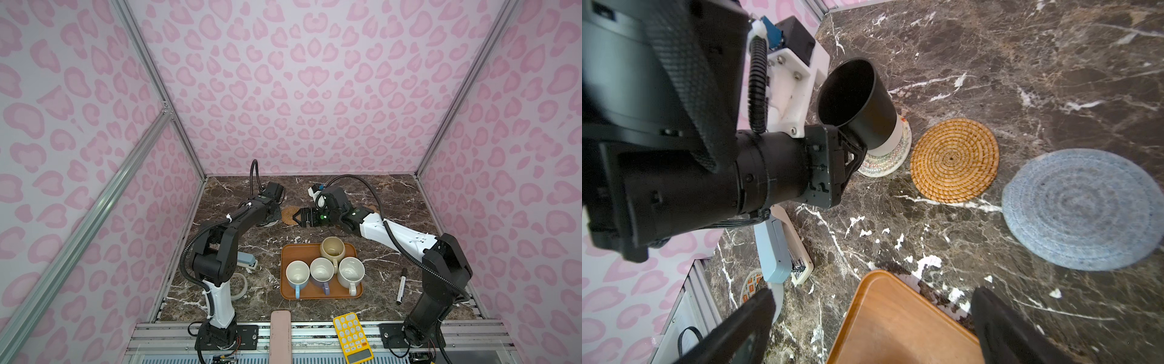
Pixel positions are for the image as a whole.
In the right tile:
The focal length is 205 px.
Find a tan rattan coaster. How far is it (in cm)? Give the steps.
Position in the image: (953, 161)
Endpoints: (954, 119), (954, 202)
Apparent size = 202 - 119 = 83 px
Real size ≈ 10.5 cm
Depth = focal length · real size / apparent size = 205 · 10.5 / 83 = 25.9 cm
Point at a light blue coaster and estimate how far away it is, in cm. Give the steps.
Position in the image: (1082, 209)
Endpoints: (1083, 149), (1083, 270)
Apparent size = 270 - 149 = 121 px
Real size ≈ 10.4 cm
Depth = focal length · real size / apparent size = 205 · 10.4 / 121 = 17.6 cm
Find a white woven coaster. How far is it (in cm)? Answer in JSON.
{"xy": [884, 161], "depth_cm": 30.7}
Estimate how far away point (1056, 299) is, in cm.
18.3
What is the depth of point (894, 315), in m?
0.25
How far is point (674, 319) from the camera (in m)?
0.53
